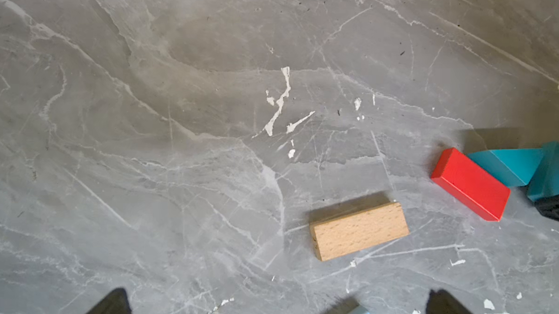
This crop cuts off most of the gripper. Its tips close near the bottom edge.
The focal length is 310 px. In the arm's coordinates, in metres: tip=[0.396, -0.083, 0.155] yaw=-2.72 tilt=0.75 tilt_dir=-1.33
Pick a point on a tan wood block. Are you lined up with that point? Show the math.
Tan wood block: at (351, 233)
Spot straight below the gripper: (240, 259)
Offset right in the image: about 0.082 m
Offset up in the image: about 0.018 m
Image right, in the arm's axes = (cos(yaw), sin(yaw)) = (cos(-2.72), sin(-2.72)) = (-0.912, -0.409)
Image up, in the arm's axes = (-sin(yaw), cos(yaw)) = (0.409, -0.912)
Move = offset right * image right + offset up * image up = 0.082 * (-0.912, -0.409) + 0.018 * (0.409, -0.912) = (-0.067, -0.050) m
New position = tip + move = (0.396, -0.083) + (-0.067, -0.050) = (0.329, -0.133) m
Distance to move = sqrt((-0.067)^2 + (-0.050)^2) = 0.084 m
Lined up (within 0.02 m)? 0.084 >= 0.02, so no
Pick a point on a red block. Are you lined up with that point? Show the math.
Red block: at (459, 175)
Spot straight below the gripper: (240, 259)
Offset right in the image: about 0.180 m
Offset up in the image: about 0.061 m
Image right, in the arm's axes = (cos(yaw), sin(yaw)) = (cos(-2.72), sin(-2.72)) = (-0.912, -0.409)
Image up, in the arm's axes = (-sin(yaw), cos(yaw)) = (0.409, -0.912)
Move = offset right * image right + offset up * image up = 0.180 * (-0.912, -0.409) + 0.061 * (0.409, -0.912) = (-0.139, -0.129) m
New position = tip + move = (0.396, -0.083) + (-0.139, -0.129) = (0.257, -0.212) m
Distance to move = sqrt((-0.139)^2 + (-0.129)^2) = 0.190 m
Lined up (within 0.02 m)? 0.190 >= 0.02, so no
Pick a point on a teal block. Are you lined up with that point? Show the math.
Teal block: at (555, 177)
Spot straight below the gripper: (240, 259)
Offset right in the image: about 0.253 m
Offset up in the image: about 0.058 m
Image right, in the arm's axes = (cos(yaw), sin(yaw)) = (cos(-2.72), sin(-2.72)) = (-0.912, -0.409)
Image up, in the arm's axes = (-sin(yaw), cos(yaw)) = (0.409, -0.912)
Move = offset right * image right + offset up * image up = 0.253 * (-0.912, -0.409) + 0.058 * (0.409, -0.912) = (-0.207, -0.156) m
New position = tip + move = (0.396, -0.083) + (-0.207, -0.156) = (0.189, -0.239) m
Distance to move = sqrt((-0.207)^2 + (-0.156)^2) = 0.259 m
Lined up (within 0.02 m)? 0.259 >= 0.02, so no
